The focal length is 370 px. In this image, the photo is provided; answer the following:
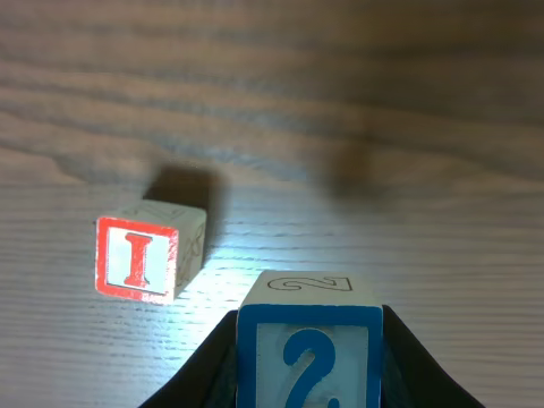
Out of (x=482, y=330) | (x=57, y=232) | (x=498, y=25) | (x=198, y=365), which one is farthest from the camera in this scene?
(x=57, y=232)

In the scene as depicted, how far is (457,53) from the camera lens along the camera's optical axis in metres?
0.132

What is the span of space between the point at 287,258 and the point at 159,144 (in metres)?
0.072

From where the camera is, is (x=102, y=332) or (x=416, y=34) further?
(x=102, y=332)

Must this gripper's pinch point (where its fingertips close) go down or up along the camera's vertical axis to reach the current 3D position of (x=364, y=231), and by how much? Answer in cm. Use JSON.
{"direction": "up", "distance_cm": 2.3}

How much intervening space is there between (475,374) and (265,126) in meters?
0.141

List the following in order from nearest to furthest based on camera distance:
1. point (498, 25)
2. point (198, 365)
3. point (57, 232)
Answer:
point (198, 365) < point (498, 25) < point (57, 232)

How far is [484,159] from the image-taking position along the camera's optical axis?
0.137 metres

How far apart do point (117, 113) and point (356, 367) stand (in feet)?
0.443

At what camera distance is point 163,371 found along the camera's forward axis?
0.178 meters

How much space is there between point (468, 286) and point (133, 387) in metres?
0.162

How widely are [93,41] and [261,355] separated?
14.1 cm

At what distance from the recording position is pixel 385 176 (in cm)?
14.4

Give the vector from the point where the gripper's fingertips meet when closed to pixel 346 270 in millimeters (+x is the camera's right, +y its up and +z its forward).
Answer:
(24, 6, 60)

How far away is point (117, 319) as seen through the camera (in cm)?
17.6

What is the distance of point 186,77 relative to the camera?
0.149 metres

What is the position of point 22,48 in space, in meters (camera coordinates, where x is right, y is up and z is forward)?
(-0.101, 0.064, 0.157)

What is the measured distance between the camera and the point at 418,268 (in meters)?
0.149

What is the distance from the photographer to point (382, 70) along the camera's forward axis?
137 millimetres

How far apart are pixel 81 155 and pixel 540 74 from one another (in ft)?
0.611

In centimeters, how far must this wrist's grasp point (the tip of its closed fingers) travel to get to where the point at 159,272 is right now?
6.2

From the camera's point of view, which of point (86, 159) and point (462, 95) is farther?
point (86, 159)

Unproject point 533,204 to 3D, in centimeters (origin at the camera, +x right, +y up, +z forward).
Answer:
(10.4, 0.0, 13.7)

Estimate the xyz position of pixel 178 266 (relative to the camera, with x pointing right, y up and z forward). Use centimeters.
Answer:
(-3.3, -2.2, 13.4)

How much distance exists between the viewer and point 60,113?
16.0 cm

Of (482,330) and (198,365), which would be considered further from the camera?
(482,330)

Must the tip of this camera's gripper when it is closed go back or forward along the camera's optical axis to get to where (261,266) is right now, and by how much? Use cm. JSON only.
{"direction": "forward", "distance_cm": 6.5}
